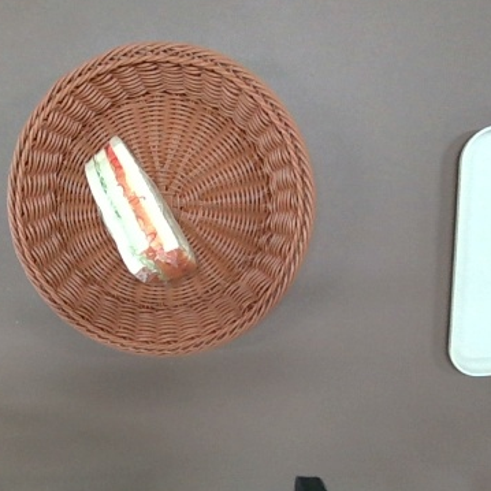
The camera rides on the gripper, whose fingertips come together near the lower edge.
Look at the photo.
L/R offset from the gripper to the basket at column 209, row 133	4 cm to the right
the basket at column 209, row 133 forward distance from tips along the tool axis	40 cm
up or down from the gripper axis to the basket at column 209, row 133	up
